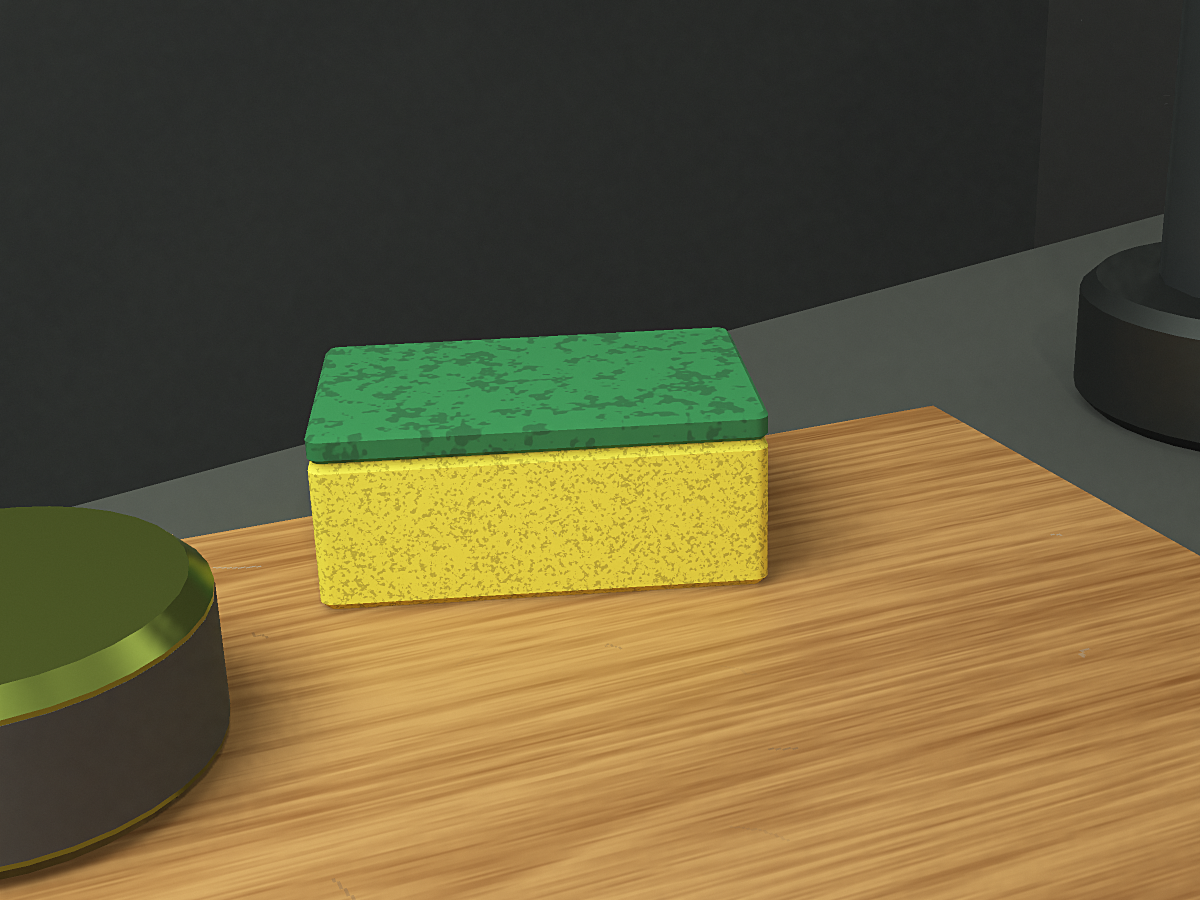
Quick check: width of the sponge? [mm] 96 mm
